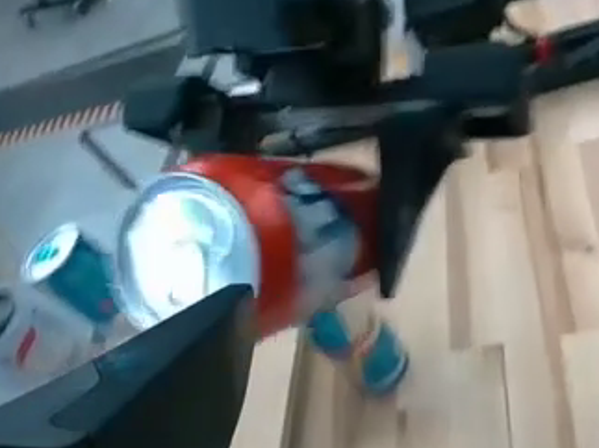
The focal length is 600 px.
If the red aluminium can seen at (x=254, y=221) were picked up and set down at the blue can seen at (x=69, y=263), it would have traveled across the image to the left.
the depth move for the blue can seen at (x=69, y=263) to reach the red aluminium can seen at (x=254, y=221), relative to the camera, is closer
